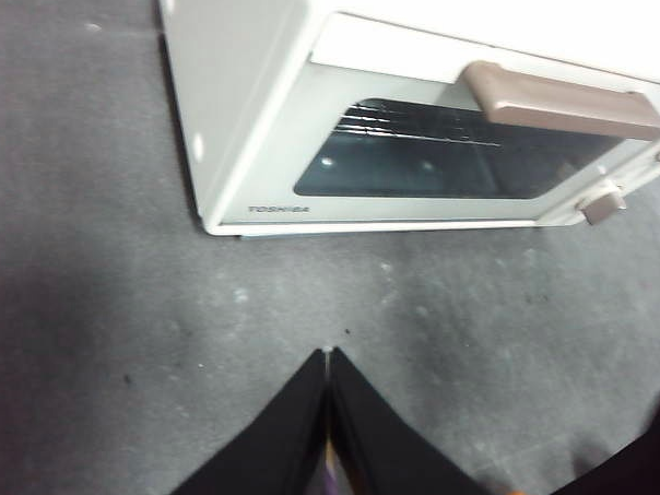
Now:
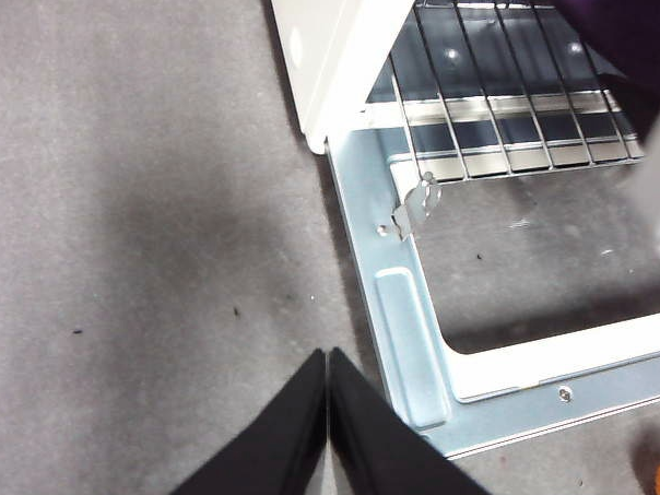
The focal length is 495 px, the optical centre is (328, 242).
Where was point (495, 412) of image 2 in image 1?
hidden
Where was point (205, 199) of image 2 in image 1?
[104, 273]
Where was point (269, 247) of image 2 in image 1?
[162, 318]
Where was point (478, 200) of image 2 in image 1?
[347, 283]
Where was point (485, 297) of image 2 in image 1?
hidden
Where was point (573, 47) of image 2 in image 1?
[425, 165]
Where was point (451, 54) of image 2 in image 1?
[329, 161]
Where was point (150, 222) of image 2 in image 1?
[47, 292]
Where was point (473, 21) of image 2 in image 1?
[347, 136]
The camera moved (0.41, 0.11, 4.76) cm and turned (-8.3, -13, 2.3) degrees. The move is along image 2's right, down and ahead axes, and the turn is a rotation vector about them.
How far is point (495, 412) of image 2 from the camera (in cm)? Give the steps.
Same point in image 1: hidden, so can't triangulate
Depth by eye ≈ 22.7 cm
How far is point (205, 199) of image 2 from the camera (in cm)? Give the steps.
Same point in image 1: (104, 273)
Lens distortion: small
Without the rotation = (104, 273) rotated by (8.3, 13, -2.3) degrees = (229, 207)
Parallax in x = 229 − 205 = 24 px
Pixels from centre = 229 − 328 = -99 px
Depth = (focal length × move right − pixels from centre × move ahead) ÷ parallax = (495 × 0.41 − (-99) × 4.76) ÷ 24 = (202.95 − (-471.24)) ÷ 24 = 674.19 ÷ 24 = 28.1 cm
